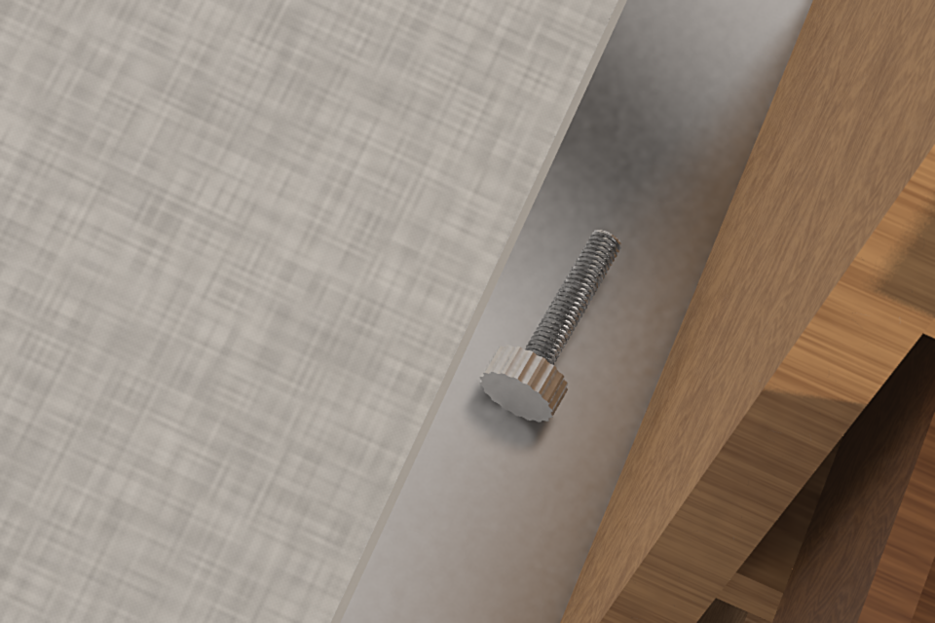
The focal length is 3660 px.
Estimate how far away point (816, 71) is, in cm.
79.9
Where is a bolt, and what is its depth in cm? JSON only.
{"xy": [533, 366], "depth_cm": 84.1}
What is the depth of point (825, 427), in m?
0.616
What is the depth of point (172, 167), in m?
1.603
